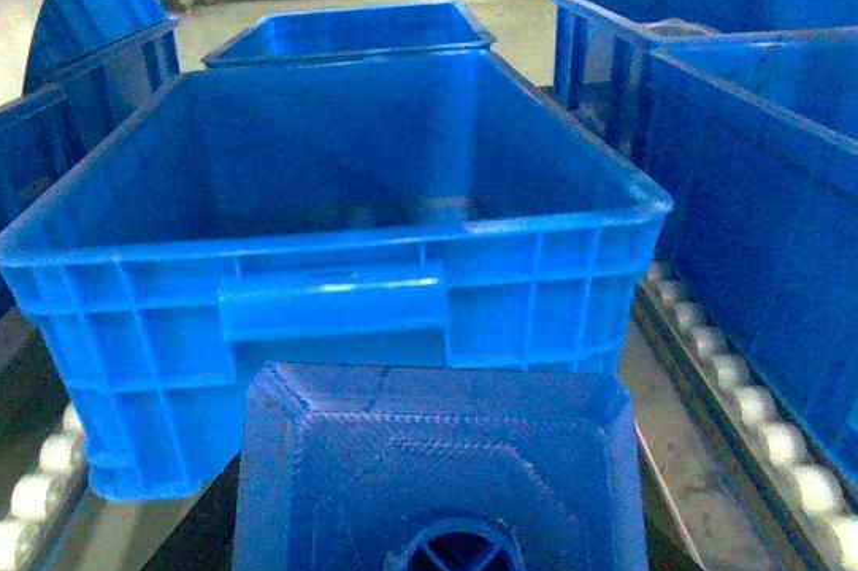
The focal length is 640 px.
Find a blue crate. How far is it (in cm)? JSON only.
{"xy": [172, 268], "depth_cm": 28.3}
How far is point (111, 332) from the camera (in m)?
0.303
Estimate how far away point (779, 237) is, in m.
0.405
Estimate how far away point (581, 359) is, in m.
0.322
